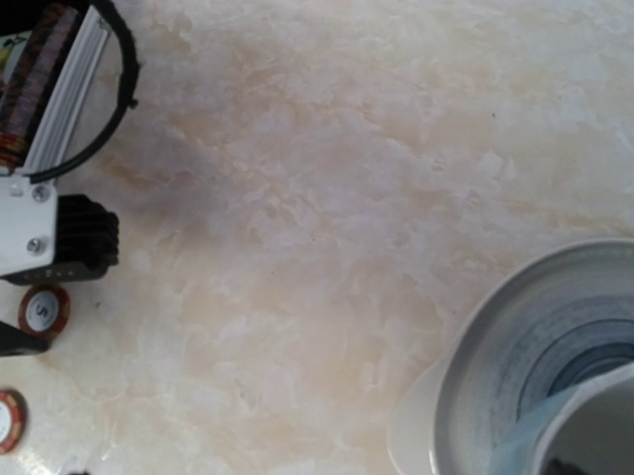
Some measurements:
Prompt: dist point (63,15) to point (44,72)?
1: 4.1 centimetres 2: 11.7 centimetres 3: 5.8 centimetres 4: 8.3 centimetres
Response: 3

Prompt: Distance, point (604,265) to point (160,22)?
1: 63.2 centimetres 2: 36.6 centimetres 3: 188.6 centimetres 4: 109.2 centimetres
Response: 2

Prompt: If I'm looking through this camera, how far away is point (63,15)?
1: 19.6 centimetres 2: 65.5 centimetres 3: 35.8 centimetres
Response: 3

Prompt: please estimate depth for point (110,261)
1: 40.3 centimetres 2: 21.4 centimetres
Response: 2

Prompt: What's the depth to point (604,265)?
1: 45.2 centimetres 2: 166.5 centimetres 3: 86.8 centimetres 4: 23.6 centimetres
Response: 4

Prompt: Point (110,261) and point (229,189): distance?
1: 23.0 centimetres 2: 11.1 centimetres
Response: 2

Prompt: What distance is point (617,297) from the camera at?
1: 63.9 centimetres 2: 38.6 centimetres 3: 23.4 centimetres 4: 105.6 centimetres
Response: 3

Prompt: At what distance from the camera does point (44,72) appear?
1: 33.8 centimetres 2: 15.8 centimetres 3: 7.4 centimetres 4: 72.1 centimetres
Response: 1

